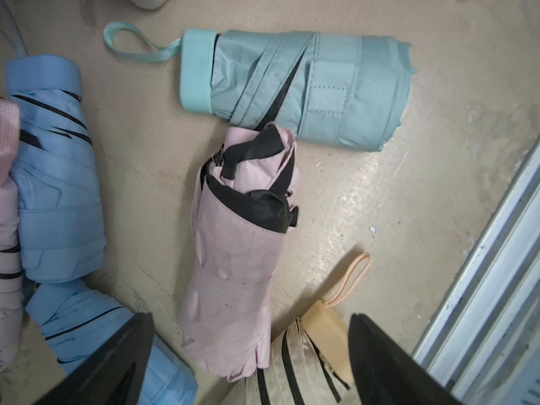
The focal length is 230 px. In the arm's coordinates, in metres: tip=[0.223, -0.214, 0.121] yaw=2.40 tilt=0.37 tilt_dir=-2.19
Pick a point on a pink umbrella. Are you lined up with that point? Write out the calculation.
Pink umbrella: pixel (237, 252)
Spot straight below the gripper: (256, 272)
Offset right in the image ~ -0.012 m
Offset up in the image ~ 0.015 m
Image right, in the arm's axes = (cos(yaw), sin(yaw)) = (cos(2.40), sin(2.40)) = (-0.737, 0.675)
Image up, in the arm's axes = (-sin(yaw), cos(yaw)) = (-0.675, -0.737)
Move = offset right * image right + offset up * image up = -0.012 * (-0.737, 0.675) + 0.015 * (-0.675, -0.737) = (-0.001, -0.019) m
New position = tip + move = (0.223, -0.214) + (-0.001, -0.019) = (0.222, -0.233) m
Length of the move = sqrt((-0.001)**2 + (-0.019)**2) = 0.019 m
Lined up (within 0.02 m)? 0.019 < 0.02, so yes
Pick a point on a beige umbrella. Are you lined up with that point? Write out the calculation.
Beige umbrella: pixel (301, 358)
Spot straight below the gripper: (256, 272)
Offset right in the image ~ 0.034 m
Offset up in the image ~ -0.077 m
Image right, in the arm's axes = (cos(yaw), sin(yaw)) = (cos(2.40), sin(2.40)) = (-0.737, 0.675)
Image up, in the arm's axes = (-sin(yaw), cos(yaw)) = (-0.675, -0.737)
Move = offset right * image right + offset up * image up = 0.034 * (-0.737, 0.675) + (-0.077) * (-0.675, -0.737) = (0.027, 0.080) m
New position = tip + move = (0.223, -0.214) + (0.027, 0.080) = (0.250, -0.134) m
Length of the move = sqrt(0.027**2 + 0.080**2) = 0.084 m
Lined up (within 0.02 m)? 0.084 >= 0.02, so no
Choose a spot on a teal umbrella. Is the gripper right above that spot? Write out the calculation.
Teal umbrella: pixel (307, 88)
Spot straight below the gripper: (256, 272)
Offset right in the image ~ 0.034 m
Offset up in the image ~ 0.111 m
Image right, in the arm's axes = (cos(yaw), sin(yaw)) = (cos(2.40), sin(2.40)) = (-0.737, 0.675)
Image up, in the arm's axes = (-sin(yaw), cos(yaw)) = (-0.675, -0.737)
Move = offset right * image right + offset up * image up = 0.034 * (-0.737, 0.675) + 0.111 * (-0.675, -0.737) = (-0.100, -0.059) m
New position = tip + move = (0.223, -0.214) + (-0.100, -0.059) = (0.123, -0.273) m
Length of the move = sqrt((-0.100)**2 + (-0.059)**2) = 0.116 m
Lined up (within 0.02 m)? 0.116 >= 0.02, so no
